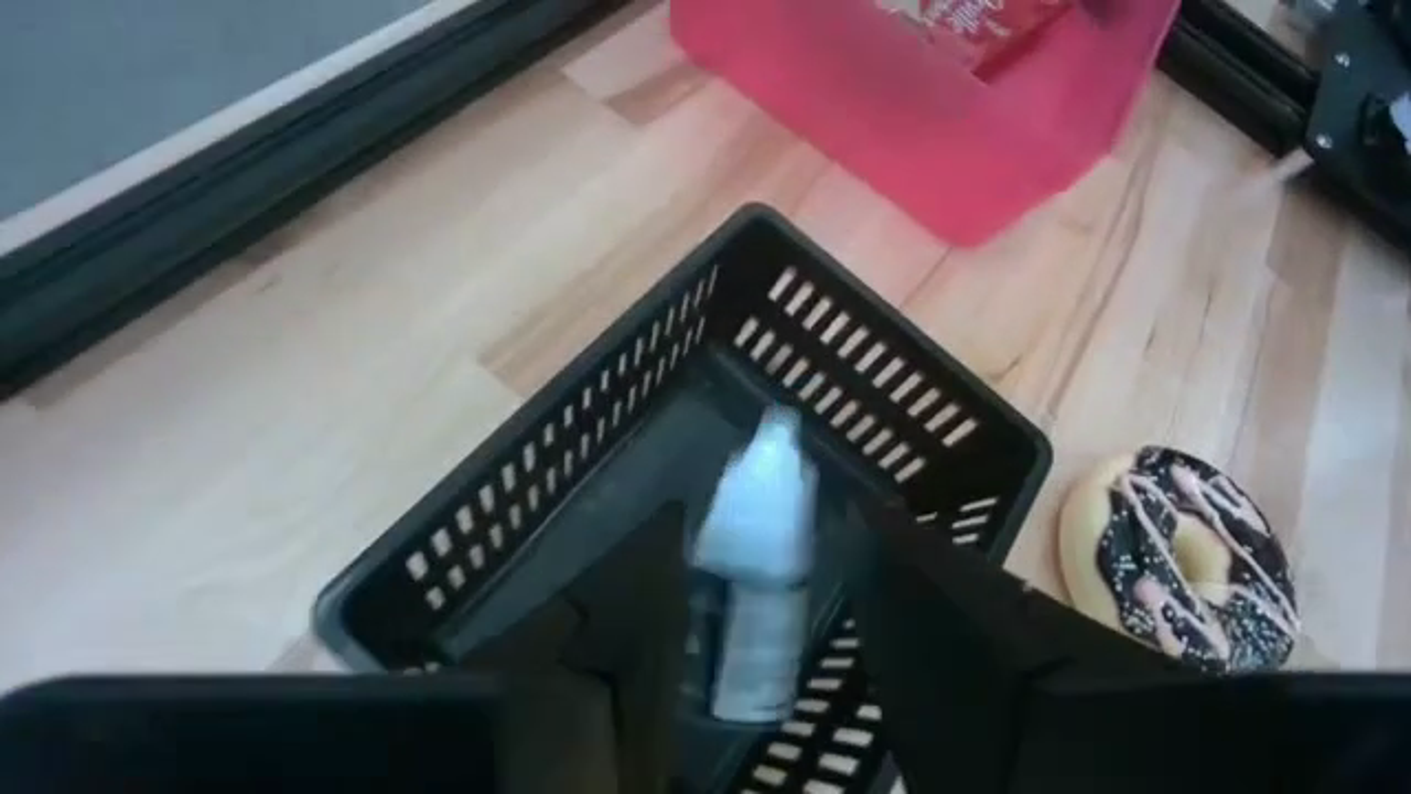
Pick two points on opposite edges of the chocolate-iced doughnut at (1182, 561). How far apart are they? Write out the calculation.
Real size ≈ 8.3 cm
Edge pixels: (1067, 499), (1298, 614)
Size in the image = √((1298 - 1067)² + (614 - 499)²) = 258 px
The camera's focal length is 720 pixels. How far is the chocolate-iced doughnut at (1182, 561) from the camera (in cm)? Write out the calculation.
Distance = focal length · real size / size in the image = 720 · 8.3 / 258 = 23.2 cm
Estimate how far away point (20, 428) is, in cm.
17.5
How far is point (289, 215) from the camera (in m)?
0.218
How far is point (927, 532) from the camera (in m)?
0.091
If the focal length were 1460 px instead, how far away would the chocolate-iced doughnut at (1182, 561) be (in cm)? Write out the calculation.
Distance = focal length · real size / size in the image = 1460 · 8.3 / 258 = 47.0 cm
